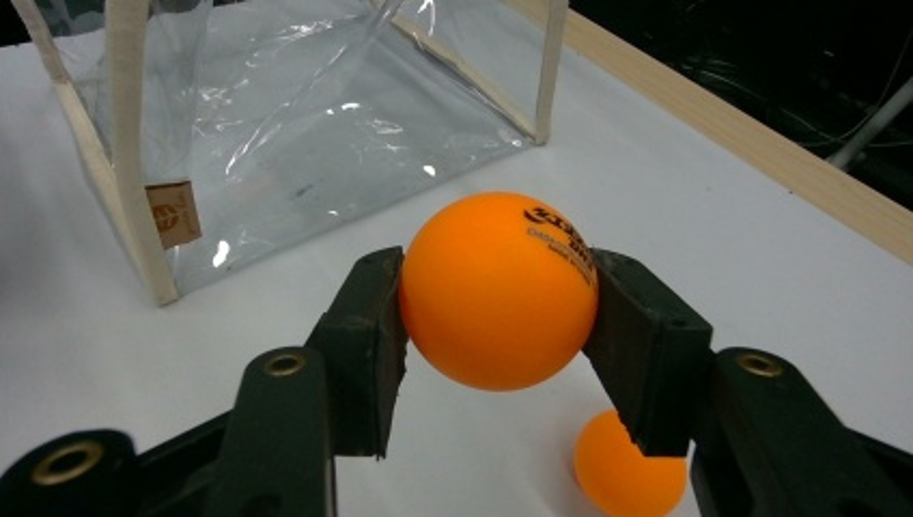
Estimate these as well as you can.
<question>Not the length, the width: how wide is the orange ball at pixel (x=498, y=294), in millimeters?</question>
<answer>33 mm</answer>
